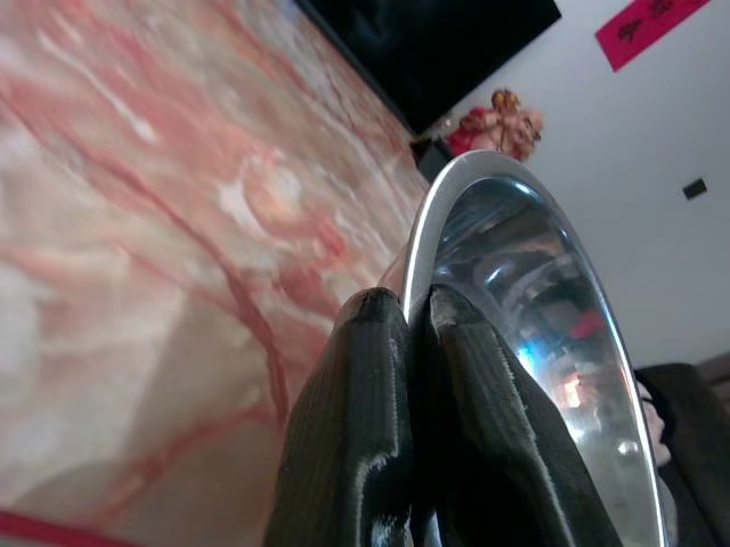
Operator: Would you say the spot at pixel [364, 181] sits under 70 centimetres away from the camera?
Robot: yes
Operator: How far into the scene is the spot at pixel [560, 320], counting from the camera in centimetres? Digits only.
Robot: 20.3
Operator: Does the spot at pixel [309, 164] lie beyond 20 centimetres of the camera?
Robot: yes
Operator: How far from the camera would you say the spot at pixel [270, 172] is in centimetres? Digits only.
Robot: 35.9
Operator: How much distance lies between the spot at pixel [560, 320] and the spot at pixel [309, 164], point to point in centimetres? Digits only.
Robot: 30.0
